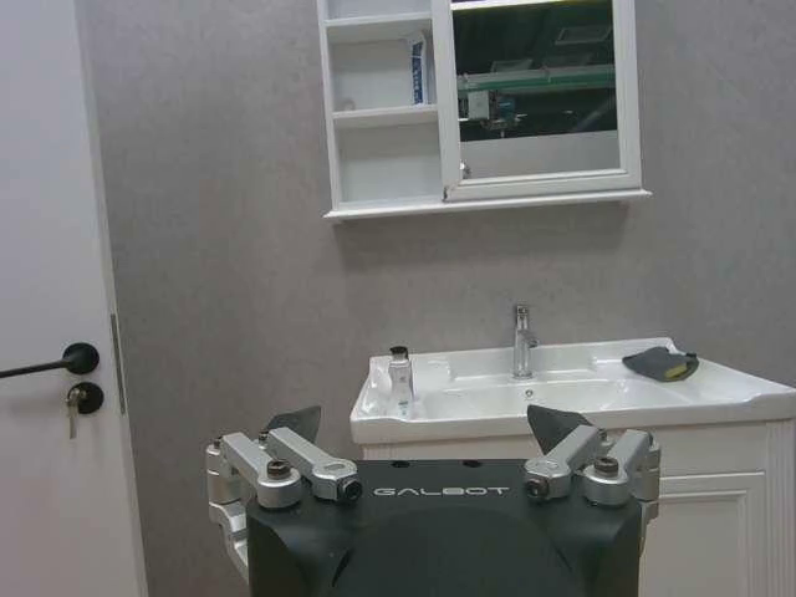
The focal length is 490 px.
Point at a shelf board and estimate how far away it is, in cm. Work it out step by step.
Position in the image: (357, 30)
Edges: (327, 32), (430, 24)
Span in the image = sqrt((430 - 327)**2 + (32 - 24)**2) = 103 px
Actual span ~ 25.3 cm
Depth = focal length * actual span / span in the image = 490 * 25.3 / 103 = 120.4 cm
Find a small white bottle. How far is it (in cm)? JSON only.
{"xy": [399, 370], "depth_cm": 93.4}
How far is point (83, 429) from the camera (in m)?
0.776
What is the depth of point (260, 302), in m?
1.317
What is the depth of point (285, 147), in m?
1.282
